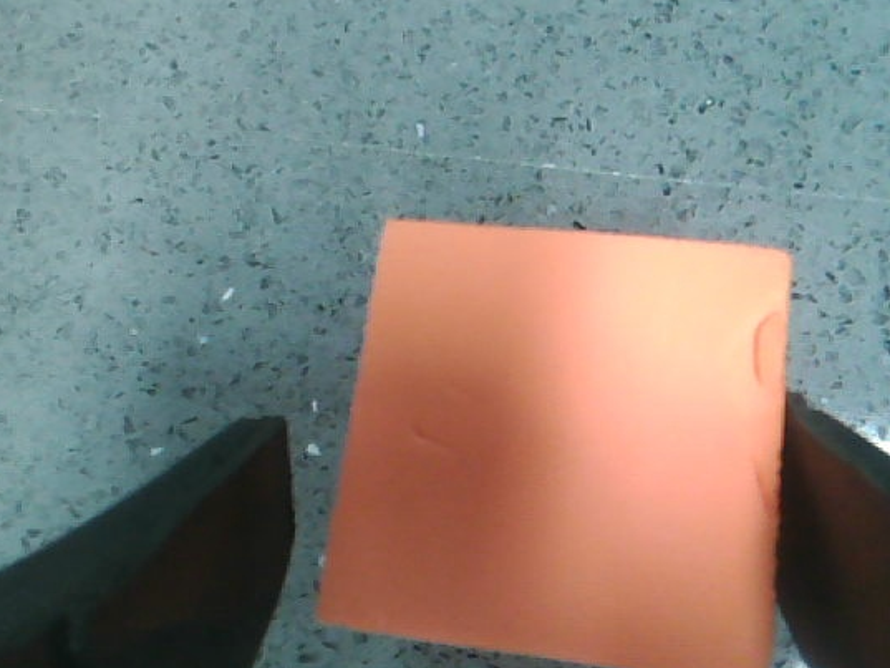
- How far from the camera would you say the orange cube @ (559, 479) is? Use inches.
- ~4.4 inches
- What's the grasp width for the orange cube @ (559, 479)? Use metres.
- ~0.060 metres
